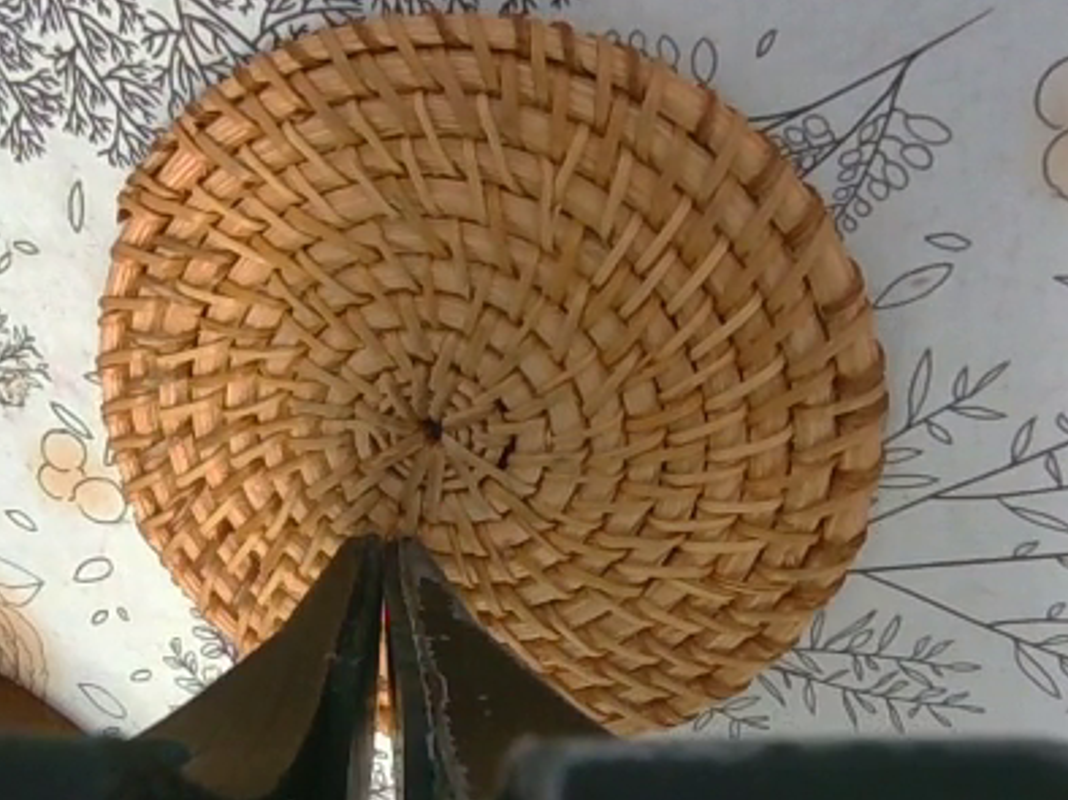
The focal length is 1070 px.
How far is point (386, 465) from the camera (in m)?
0.14
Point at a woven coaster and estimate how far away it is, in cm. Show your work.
Position in the image: (473, 286)
Endpoints: (113, 275), (879, 439)
Span in the image = sqrt((879 - 113)^2 + (439 - 275)^2) = 783 px
Actual span: about 10.2 cm
Depth = focal length * actual span / span in the image = 1070 * 10.2 / 783 = 13.9 cm
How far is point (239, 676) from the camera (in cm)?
9.3
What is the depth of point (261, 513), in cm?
15.5
